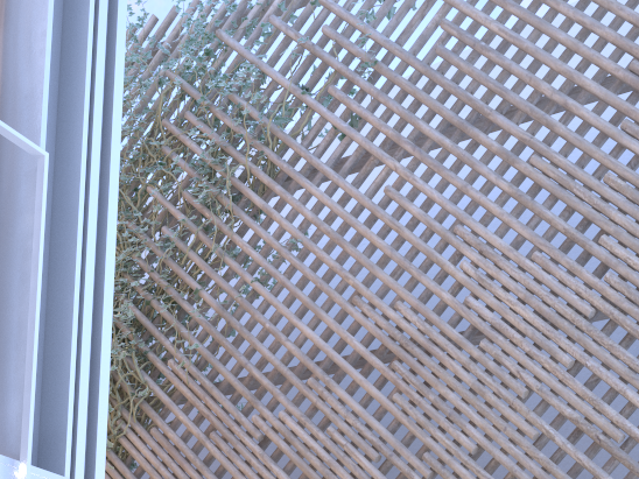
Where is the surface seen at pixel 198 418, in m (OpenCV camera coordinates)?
(-0.48, 0.64, 3.84)

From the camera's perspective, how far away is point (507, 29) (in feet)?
12.6

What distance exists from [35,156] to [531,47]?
2.36m

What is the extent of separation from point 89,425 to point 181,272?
8.09ft

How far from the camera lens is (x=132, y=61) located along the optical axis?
4.58 metres

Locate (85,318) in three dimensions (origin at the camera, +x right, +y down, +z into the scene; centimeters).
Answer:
(-38, 13, 172)

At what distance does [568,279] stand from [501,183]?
449 millimetres

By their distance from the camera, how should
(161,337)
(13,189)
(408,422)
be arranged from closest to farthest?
(13,189), (408,422), (161,337)

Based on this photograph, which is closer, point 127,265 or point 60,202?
point 60,202

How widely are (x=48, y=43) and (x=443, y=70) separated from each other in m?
2.31

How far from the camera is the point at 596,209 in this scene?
334 centimetres

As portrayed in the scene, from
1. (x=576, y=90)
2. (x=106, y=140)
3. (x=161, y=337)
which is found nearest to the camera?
(x=106, y=140)

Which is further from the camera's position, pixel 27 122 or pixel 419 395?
pixel 419 395

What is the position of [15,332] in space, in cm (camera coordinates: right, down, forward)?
(-48, 14, 164)

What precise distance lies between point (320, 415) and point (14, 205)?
357 centimetres

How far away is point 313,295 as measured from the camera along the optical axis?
3825 millimetres

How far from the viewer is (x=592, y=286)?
3.20 metres

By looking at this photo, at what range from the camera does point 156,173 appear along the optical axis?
4.43 metres

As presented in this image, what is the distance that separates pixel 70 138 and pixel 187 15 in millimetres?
3018

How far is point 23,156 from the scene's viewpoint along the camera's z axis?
5.89 feet

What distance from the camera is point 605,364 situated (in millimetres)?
3051

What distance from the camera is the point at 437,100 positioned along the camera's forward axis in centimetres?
393
